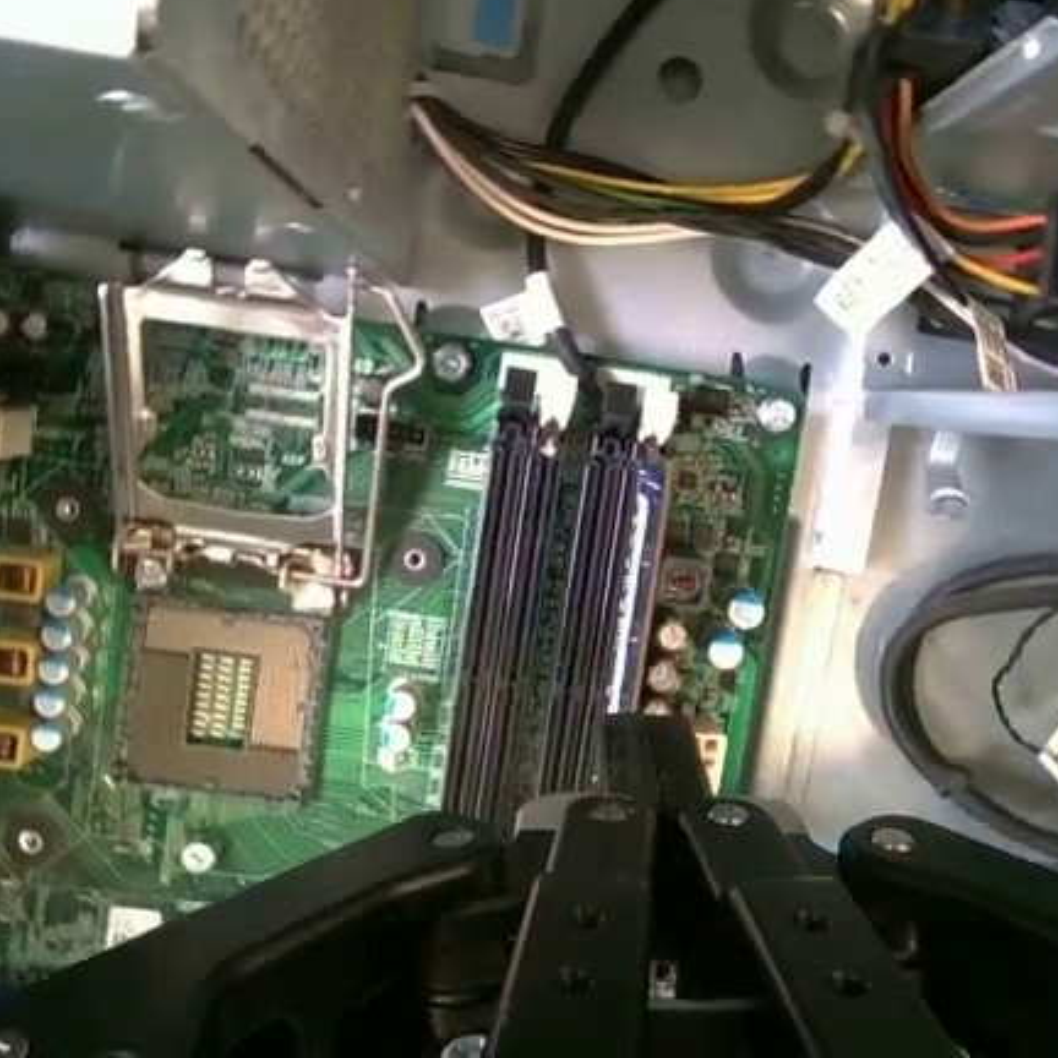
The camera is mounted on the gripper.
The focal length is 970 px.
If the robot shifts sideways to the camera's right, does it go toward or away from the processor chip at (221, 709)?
away from

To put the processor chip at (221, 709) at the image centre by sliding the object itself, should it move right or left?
right

